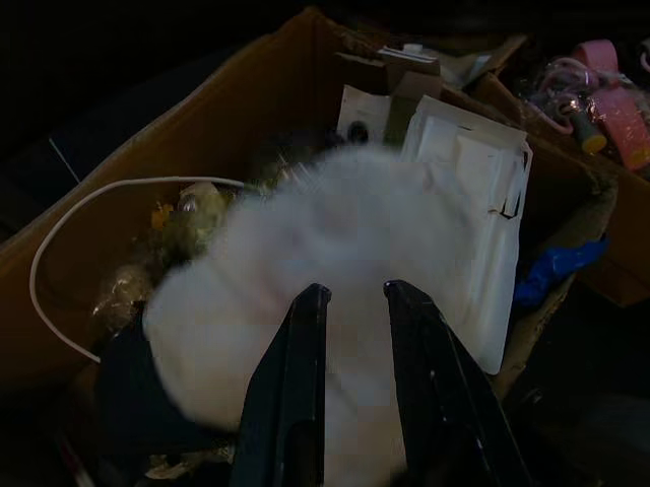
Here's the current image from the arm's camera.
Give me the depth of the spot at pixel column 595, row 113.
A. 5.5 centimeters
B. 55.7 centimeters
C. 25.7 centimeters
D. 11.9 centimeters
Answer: B. 55.7 centimeters
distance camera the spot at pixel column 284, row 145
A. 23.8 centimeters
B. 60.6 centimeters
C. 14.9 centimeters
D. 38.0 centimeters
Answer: D. 38.0 centimeters
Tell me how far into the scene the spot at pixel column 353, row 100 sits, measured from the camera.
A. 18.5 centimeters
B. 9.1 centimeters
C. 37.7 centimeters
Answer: C. 37.7 centimeters
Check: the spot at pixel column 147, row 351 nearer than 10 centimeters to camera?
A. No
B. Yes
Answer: A. No
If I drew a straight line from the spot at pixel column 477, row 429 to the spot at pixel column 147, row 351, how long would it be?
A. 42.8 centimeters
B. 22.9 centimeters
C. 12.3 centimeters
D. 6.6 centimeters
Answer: B. 22.9 centimeters
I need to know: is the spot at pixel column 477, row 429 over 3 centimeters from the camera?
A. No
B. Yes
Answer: B. Yes
